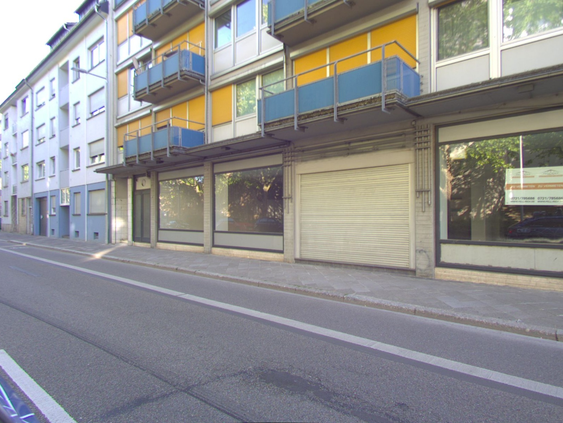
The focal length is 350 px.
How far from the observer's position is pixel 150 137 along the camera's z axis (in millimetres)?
13168

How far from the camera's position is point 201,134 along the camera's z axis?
514 inches

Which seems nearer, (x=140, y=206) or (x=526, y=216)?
(x=140, y=206)

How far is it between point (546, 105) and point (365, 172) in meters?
3.82

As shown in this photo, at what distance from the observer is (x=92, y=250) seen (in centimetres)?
1614

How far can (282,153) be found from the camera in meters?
10.8

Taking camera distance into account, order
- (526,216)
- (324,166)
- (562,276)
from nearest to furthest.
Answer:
(562,276), (324,166), (526,216)

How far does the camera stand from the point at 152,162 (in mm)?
14067

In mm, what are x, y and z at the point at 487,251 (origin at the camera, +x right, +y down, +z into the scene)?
(4219, 802, 7241)

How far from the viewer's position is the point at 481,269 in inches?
287

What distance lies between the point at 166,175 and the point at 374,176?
31.9 feet

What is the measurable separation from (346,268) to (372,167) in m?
2.64

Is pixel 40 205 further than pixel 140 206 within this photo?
Yes

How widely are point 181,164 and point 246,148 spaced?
386 centimetres

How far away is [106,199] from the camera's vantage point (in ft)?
60.4

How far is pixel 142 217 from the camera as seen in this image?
1647 centimetres

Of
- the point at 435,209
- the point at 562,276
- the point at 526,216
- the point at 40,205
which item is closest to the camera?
the point at 562,276

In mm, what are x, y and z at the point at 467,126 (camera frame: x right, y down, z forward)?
(3913, -1746, 7447)

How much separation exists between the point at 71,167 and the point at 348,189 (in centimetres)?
2058

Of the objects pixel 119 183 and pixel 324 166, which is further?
pixel 119 183

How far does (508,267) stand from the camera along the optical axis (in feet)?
22.9

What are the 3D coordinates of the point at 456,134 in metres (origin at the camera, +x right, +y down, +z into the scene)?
(3.77, -1.61, 7.63)

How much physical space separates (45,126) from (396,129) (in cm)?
2783
